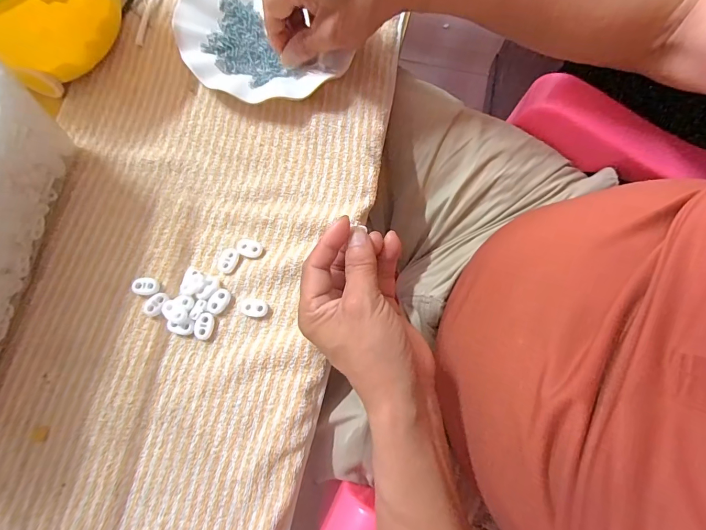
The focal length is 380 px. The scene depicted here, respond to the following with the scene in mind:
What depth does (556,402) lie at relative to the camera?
23.2 centimetres

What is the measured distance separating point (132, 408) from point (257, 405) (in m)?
0.103

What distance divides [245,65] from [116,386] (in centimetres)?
32.2

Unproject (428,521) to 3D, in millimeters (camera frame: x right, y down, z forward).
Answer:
(46, 158, 234)

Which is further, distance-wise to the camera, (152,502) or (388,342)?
(152,502)

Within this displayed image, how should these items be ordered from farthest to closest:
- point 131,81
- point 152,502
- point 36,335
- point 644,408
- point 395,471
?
1. point 131,81
2. point 36,335
3. point 152,502
4. point 395,471
5. point 644,408

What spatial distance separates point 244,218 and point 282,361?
0.438 ft

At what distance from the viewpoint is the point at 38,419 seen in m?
0.310

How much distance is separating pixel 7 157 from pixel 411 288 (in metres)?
0.369

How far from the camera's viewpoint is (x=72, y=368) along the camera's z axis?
319mm

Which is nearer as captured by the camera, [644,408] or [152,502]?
[644,408]

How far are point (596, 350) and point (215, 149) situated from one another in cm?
35.4

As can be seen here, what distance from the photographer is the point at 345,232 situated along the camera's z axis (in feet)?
0.905

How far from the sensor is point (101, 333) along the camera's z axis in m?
0.326

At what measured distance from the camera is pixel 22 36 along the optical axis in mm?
316

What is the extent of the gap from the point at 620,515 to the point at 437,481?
3.78 inches

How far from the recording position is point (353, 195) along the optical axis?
358 mm

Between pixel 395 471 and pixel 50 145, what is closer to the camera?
pixel 395 471

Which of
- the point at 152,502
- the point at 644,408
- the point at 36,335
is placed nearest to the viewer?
the point at 644,408

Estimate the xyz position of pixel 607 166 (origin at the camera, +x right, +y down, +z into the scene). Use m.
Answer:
(0.271, -0.105, 0.406)

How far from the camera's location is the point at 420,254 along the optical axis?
457mm

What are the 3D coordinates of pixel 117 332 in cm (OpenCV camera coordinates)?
(-20.2, 5.8, 32.6)

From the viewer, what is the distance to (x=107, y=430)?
0.307m
